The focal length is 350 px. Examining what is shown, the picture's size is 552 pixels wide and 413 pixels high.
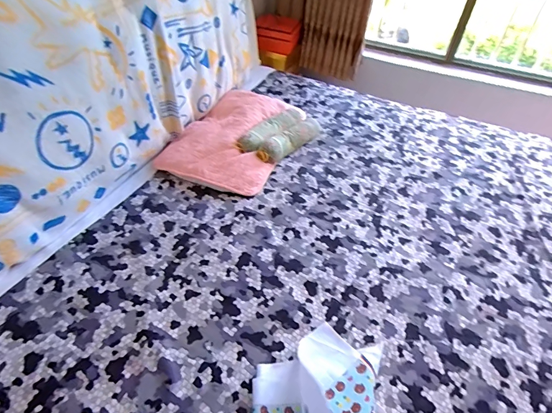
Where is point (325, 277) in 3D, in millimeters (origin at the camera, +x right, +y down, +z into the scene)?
(140, 203, 1008)

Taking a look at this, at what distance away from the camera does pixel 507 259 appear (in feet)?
3.646

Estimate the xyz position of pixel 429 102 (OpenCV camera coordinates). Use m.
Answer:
(1.075, -0.729, 2.486)

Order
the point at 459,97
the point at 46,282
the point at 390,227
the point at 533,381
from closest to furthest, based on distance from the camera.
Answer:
the point at 533,381
the point at 46,282
the point at 390,227
the point at 459,97

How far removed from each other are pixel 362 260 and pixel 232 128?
28.08 inches

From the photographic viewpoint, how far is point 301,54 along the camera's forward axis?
241.0 centimetres

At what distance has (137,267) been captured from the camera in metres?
0.981

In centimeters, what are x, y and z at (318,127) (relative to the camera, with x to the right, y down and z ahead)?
(19.0, -35.2, 158.5)

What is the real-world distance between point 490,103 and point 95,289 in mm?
2622

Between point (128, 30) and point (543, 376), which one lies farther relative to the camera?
point (128, 30)

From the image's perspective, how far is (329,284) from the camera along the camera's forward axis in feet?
3.257

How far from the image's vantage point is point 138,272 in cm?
97.2

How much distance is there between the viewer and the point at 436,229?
119.0cm

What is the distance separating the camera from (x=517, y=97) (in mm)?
2377

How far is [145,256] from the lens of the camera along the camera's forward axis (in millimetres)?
1015

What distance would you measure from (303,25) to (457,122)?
3.856ft

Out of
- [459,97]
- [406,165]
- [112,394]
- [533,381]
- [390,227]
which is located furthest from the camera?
[459,97]

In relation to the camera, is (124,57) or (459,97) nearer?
(124,57)

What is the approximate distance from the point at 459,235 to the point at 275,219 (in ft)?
2.009

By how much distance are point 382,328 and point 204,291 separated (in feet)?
1.545

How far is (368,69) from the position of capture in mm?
2383

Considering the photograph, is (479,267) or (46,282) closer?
(46,282)

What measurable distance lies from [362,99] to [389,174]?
66.3cm
